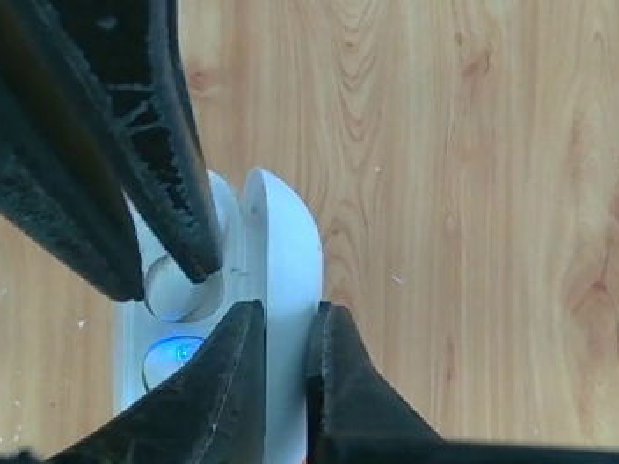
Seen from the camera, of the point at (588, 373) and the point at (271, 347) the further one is the point at (588, 373).
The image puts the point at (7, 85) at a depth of 2.8 inches.
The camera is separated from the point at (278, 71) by 16.8 inches.
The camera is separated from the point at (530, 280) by 18.2 inches.
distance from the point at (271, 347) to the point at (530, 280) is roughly 14.7 inches
